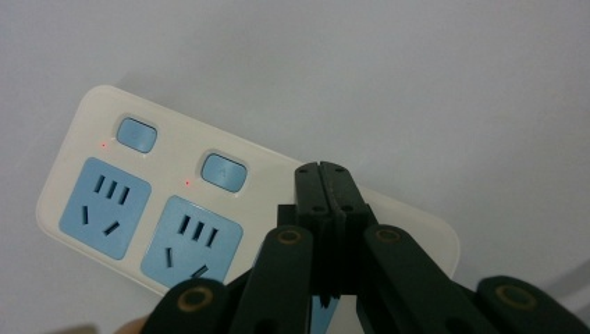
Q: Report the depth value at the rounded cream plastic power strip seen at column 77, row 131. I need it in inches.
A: Looks like 5.2 inches.
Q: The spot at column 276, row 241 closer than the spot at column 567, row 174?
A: yep
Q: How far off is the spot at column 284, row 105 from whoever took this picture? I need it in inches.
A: Close to 6.0 inches.
